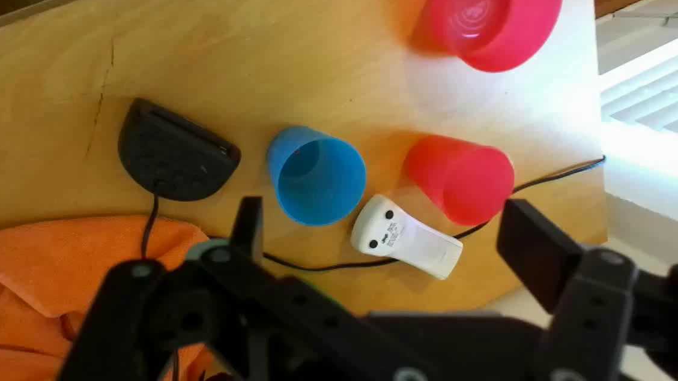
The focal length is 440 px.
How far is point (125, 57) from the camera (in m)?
0.364
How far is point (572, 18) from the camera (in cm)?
47.1
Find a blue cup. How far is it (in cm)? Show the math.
Position in the image: (316, 165)
Edge pixels: (296, 221), (329, 136)
Size in pixels = sqrt((329 - 296)^2 + (221 - 136)^2) = 91 px
Actual size: about 8.5 cm
Distance = focal length * actual size / size in pixels = 440 * 8.5 / 91 = 41.1 cm
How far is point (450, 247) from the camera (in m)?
0.491
